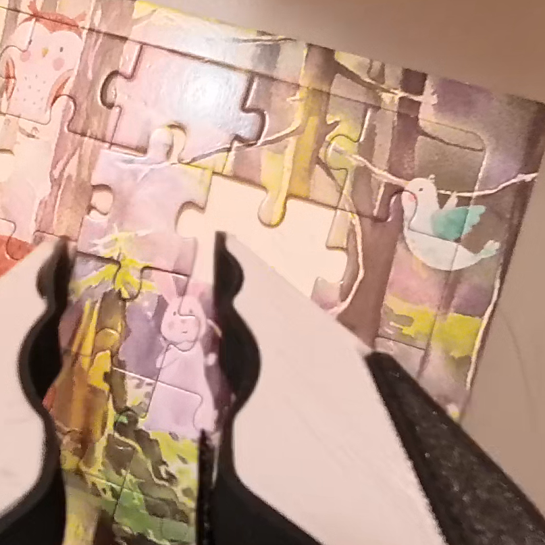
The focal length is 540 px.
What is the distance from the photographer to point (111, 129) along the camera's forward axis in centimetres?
15.8

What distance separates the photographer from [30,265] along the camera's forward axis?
108 millimetres

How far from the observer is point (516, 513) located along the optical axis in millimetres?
75

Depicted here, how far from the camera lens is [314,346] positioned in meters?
0.10

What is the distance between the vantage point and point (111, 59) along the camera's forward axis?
0.16 metres
